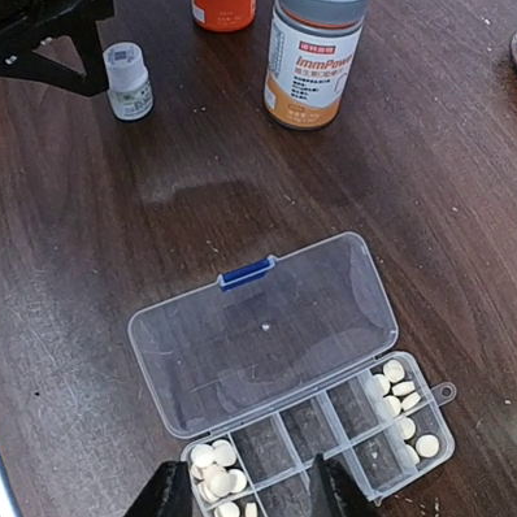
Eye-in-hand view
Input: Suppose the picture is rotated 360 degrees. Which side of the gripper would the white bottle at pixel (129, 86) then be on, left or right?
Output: left
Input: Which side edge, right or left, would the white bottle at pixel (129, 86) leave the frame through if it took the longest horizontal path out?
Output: right
